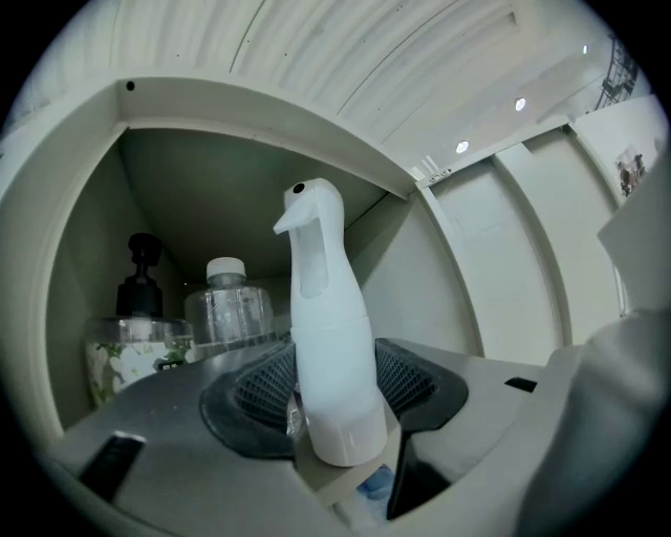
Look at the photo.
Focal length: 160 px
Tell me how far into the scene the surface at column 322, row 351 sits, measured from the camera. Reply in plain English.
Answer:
The surface at column 322, row 351 lies at roughly 82 mm from the camera.
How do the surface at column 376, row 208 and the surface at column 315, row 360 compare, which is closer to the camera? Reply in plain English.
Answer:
Of the surface at column 376, row 208 and the surface at column 315, row 360, the one in front from the camera's view is the surface at column 315, row 360.
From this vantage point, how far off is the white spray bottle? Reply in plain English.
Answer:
In camera coordinates, the white spray bottle has a depth of 82 mm.
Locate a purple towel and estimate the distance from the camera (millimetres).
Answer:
I can't see the purple towel here.
